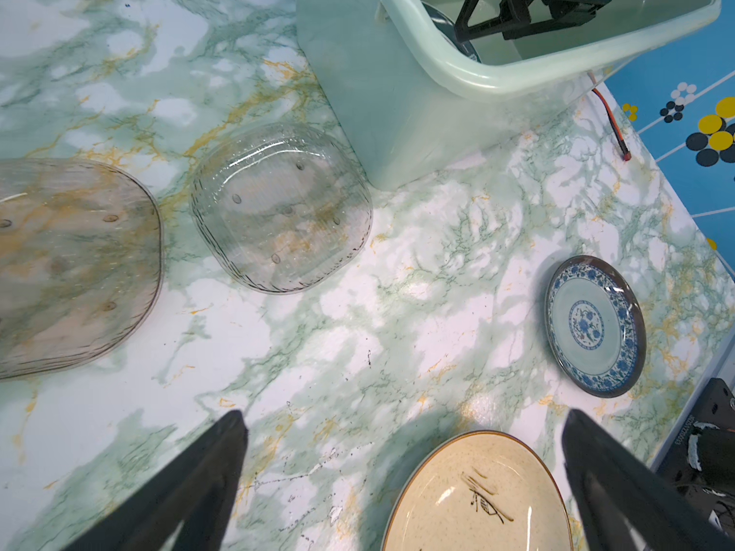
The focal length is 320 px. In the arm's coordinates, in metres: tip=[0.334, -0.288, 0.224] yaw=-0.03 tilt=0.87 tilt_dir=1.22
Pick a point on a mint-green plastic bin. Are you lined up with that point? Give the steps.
Mint-green plastic bin: at (426, 105)
Spot straight below the gripper: (314, 387)
Error right in the picture: about 0.042 m
Error up in the picture: about 0.167 m
Picture right, in the arm's axes = (cos(yaw), sin(yaw)) = (cos(-0.03), sin(-0.03)) = (1.000, -0.030)
Picture up, in the arm's axes = (-sin(yaw), cos(yaw)) = (0.030, 1.000)
Move = error right * picture right + error up * picture up = 0.042 * (1.000, -0.030) + 0.167 * (0.030, 1.000) = (0.047, 0.166) m
Goal = tip + move = (0.334, -0.288) + (0.047, 0.166) = (0.381, -0.122) m
Length of the move = sqrt(0.047^2 + 0.166^2) = 0.173 m
Lined up (within 0.02 m)? 0.173 >= 0.02, so no
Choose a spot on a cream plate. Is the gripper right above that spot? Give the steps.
Cream plate: at (480, 497)
Spot straight below the gripper: (314, 387)
Error right in the picture: about 0.155 m
Error up in the picture: about -0.090 m
Picture right, in the arm's axes = (cos(yaw), sin(yaw)) = (cos(-0.03), sin(-0.03)) = (1.000, -0.030)
Picture up, in the arm's axes = (-sin(yaw), cos(yaw)) = (0.030, 1.000)
Move = error right * picture right + error up * picture up = 0.155 * (1.000, -0.030) + (-0.090) * (0.030, 1.000) = (0.152, -0.095) m
Goal = tip + move = (0.334, -0.288) + (0.152, -0.095) = (0.486, -0.383) m
Length of the move = sqrt(0.152^2 + (-0.095)^2) = 0.179 m
Lined up (within 0.02 m)? 0.179 >= 0.02, so no
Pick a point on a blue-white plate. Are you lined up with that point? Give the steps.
Blue-white plate: at (596, 330)
Spot straight below the gripper: (314, 387)
Error right in the picture: about 0.333 m
Error up in the picture: about 0.053 m
Picture right, in the arm's axes = (cos(yaw), sin(yaw)) = (cos(-0.03), sin(-0.03)) = (1.000, -0.030)
Picture up, in the arm's axes = (-sin(yaw), cos(yaw)) = (0.030, 1.000)
Move = error right * picture right + error up * picture up = 0.333 * (1.000, -0.030) + 0.053 * (0.030, 1.000) = (0.335, 0.043) m
Goal = tip + move = (0.334, -0.288) + (0.335, 0.043) = (0.669, -0.245) m
Length of the move = sqrt(0.335^2 + 0.043^2) = 0.338 m
Lined up (within 0.02 m)? 0.338 >= 0.02, so no
